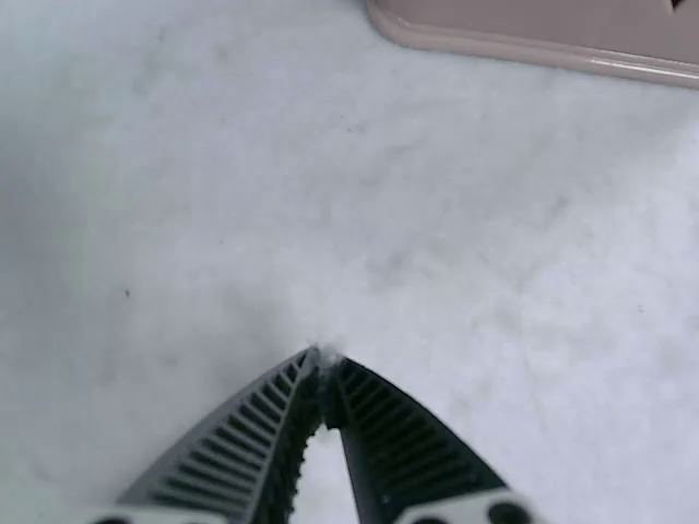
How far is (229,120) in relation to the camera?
145mm

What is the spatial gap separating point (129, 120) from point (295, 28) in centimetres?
5.7

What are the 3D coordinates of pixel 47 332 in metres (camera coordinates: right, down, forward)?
(-0.080, 0.019, 0.132)

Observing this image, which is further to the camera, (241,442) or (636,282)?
(636,282)

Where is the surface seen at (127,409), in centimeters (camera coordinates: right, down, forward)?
(-5.8, 3.9, 12.9)

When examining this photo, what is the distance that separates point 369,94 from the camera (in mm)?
148

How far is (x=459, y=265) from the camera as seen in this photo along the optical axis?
0.141 metres

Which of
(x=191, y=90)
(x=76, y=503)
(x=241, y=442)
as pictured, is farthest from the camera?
(x=191, y=90)

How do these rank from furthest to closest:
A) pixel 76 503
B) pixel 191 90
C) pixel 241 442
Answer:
pixel 191 90 → pixel 76 503 → pixel 241 442

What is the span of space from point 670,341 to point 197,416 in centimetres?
13.2

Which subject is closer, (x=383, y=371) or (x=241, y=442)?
(x=241, y=442)

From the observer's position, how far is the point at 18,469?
0.124 meters

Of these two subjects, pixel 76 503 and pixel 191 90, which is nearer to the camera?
pixel 76 503

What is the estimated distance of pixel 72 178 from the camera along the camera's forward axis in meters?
0.140

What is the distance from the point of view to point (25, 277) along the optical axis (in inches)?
5.26

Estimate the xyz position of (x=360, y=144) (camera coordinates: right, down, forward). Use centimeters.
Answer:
(0.4, -3.4, 14.5)

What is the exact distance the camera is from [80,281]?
135mm

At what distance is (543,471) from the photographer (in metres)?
0.132

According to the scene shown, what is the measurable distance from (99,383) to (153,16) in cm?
10.8

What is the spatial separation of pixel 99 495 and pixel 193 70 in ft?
0.389

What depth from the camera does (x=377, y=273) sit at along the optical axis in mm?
139

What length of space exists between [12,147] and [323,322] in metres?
0.102

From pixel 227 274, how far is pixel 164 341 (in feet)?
0.079
